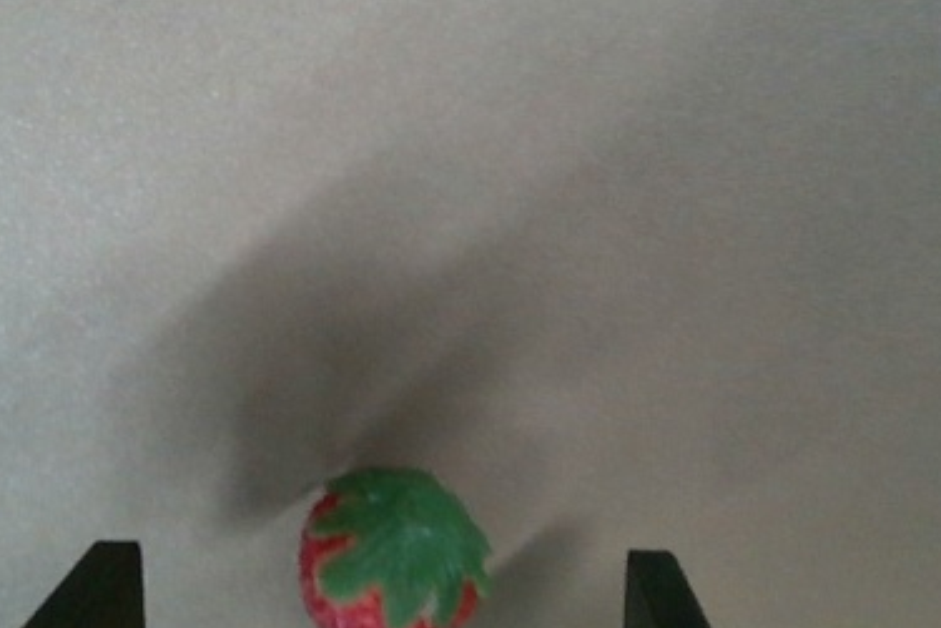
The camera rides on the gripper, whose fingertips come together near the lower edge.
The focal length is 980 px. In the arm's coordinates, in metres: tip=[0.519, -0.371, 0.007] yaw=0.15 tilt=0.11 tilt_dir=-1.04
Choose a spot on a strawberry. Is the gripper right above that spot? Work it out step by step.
Strawberry: pixel (395, 551)
Where the gripper would land: (383, 615)
Offset right in the picture ≈ 0.003 m
Offset up in the picture ≈ 0.018 m
Picture right, in the arm's axes = (cos(yaw), sin(yaw)) = (cos(0.15), sin(0.15)) = (0.989, 0.149)
Picture up, in the arm's axes = (-sin(yaw), cos(yaw)) = (-0.149, 0.989)
Move = offset right × picture right + offset up × picture up = 0.003 × (0.989, 0.149) + 0.018 × (-0.149, 0.989) = (0.000, 0.018) m
Goal = tip + move = (0.519, -0.371) + (0.000, 0.018) = (0.519, -0.353) m
Length of the move = √(0.000² + 0.018²) = 0.018 m
Lined up (within 0.02 m)? 0.018 < 0.02, so yes
